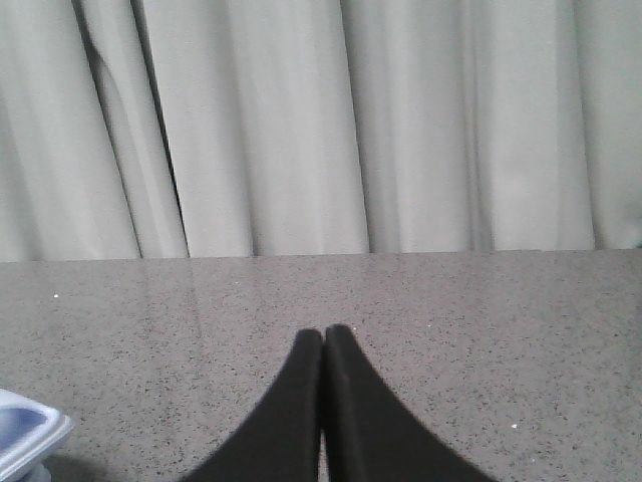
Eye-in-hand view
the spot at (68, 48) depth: 65cm
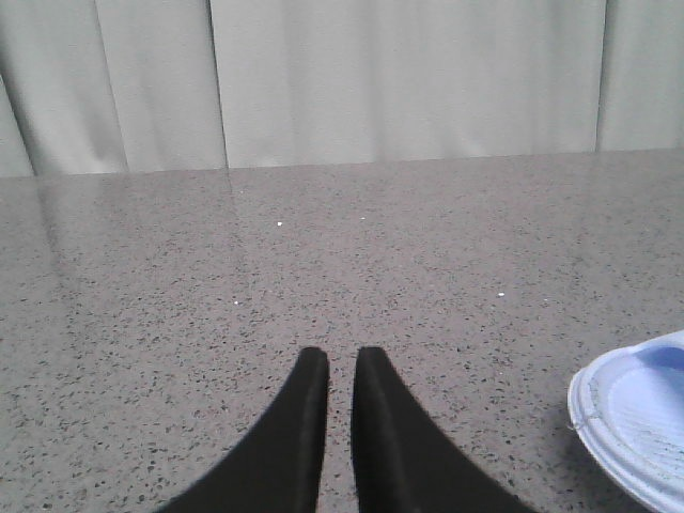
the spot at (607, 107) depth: 60cm
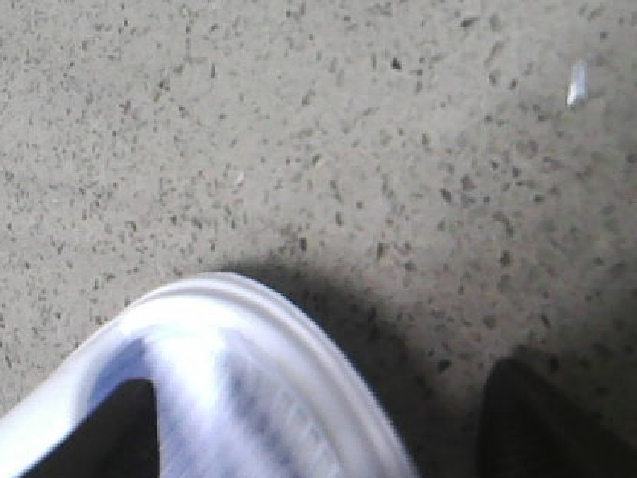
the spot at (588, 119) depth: 13cm
